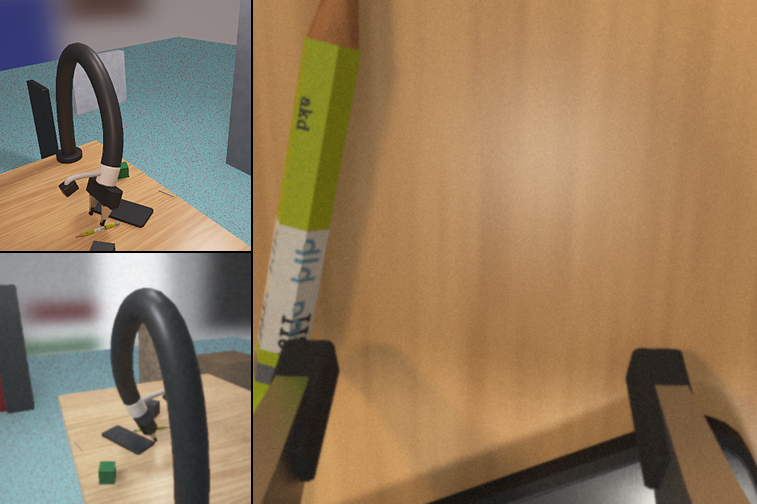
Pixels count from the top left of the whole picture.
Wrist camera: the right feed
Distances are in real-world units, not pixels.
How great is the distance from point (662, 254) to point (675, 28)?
0.036 metres

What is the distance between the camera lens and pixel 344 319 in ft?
0.389

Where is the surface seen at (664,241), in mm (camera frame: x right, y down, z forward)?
(27, -2, 109)

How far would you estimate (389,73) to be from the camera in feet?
0.347

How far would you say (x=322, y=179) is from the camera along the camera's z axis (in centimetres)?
10.4

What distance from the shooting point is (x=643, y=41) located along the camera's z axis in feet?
0.332

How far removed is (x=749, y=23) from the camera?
0.325 feet

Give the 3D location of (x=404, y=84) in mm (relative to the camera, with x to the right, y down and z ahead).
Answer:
(-17, -28, 106)

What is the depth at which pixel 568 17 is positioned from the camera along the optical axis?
101 millimetres

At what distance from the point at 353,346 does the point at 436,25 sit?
0.059 metres

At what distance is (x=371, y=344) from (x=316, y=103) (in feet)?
0.148

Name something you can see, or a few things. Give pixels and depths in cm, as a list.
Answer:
- pencil (307, 183): 10.3 cm

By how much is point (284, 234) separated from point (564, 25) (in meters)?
0.056

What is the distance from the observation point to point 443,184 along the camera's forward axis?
11.0 cm

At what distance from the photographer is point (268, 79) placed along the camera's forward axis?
108 mm
